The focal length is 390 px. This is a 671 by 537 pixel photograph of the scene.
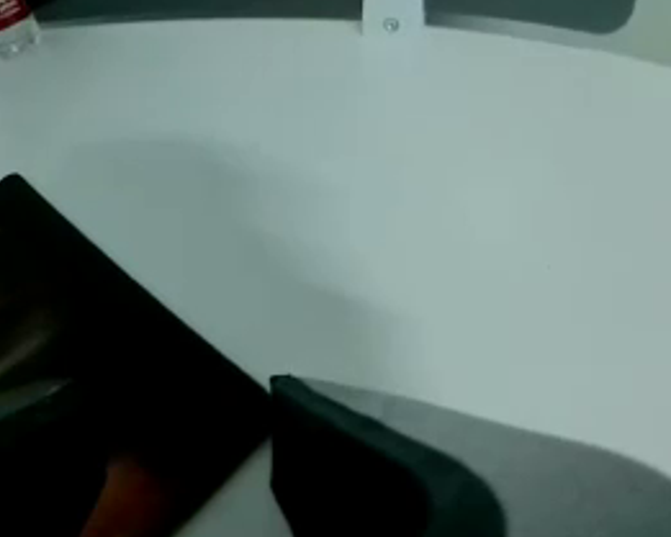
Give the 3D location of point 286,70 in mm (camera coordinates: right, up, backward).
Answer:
(-25, 125, -227)

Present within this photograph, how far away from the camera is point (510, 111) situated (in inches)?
7.96

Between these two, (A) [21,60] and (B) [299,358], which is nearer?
(B) [299,358]

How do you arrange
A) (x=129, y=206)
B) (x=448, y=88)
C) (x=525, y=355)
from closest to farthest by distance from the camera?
1. (x=525, y=355)
2. (x=129, y=206)
3. (x=448, y=88)

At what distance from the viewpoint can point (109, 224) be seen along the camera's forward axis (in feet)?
0.502

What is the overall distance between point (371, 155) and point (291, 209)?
0.049 m

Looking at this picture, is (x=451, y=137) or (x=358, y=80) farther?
(x=358, y=80)

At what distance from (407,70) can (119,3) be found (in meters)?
0.291

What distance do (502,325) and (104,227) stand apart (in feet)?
0.533

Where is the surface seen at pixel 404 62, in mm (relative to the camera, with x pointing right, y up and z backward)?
(50, 124, -230)

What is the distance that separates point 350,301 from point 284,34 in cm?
22.1

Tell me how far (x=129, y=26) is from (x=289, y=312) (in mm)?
346

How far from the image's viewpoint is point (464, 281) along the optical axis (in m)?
0.146

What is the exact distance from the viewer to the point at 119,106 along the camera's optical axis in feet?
0.683

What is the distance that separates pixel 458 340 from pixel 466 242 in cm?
4.0

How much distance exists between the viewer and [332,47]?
24.4cm

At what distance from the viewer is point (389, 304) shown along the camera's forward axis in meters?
0.140

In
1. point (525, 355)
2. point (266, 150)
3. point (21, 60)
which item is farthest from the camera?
point (21, 60)

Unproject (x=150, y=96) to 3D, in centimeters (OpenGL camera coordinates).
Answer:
(-11.6, 11.3, -21.5)

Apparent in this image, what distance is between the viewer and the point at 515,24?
0.784ft

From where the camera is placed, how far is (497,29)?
0.247 meters

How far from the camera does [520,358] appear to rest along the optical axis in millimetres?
131

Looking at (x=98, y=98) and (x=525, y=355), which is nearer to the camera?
(x=525, y=355)
